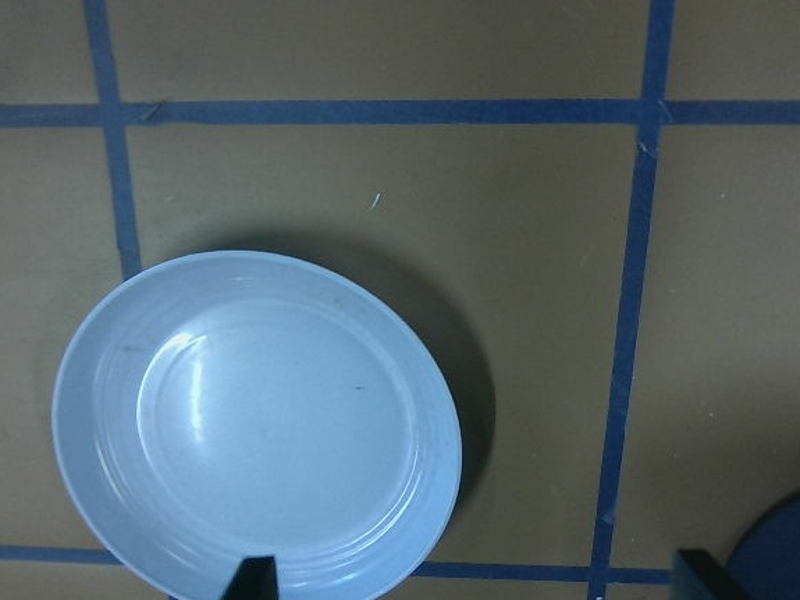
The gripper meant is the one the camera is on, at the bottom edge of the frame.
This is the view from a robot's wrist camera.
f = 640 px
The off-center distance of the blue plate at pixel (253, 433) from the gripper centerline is 10.0 cm to the left.
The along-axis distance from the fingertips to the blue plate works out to 17.3 cm.
